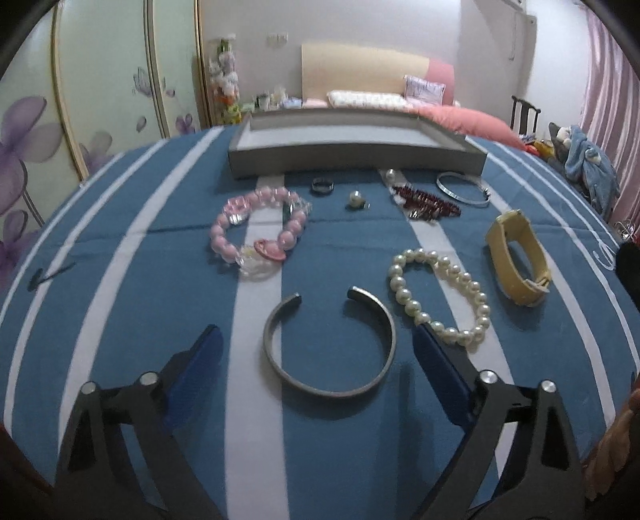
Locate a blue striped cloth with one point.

[132, 303]

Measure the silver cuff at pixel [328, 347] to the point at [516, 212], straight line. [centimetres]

Looks like 17.8 centimeters.

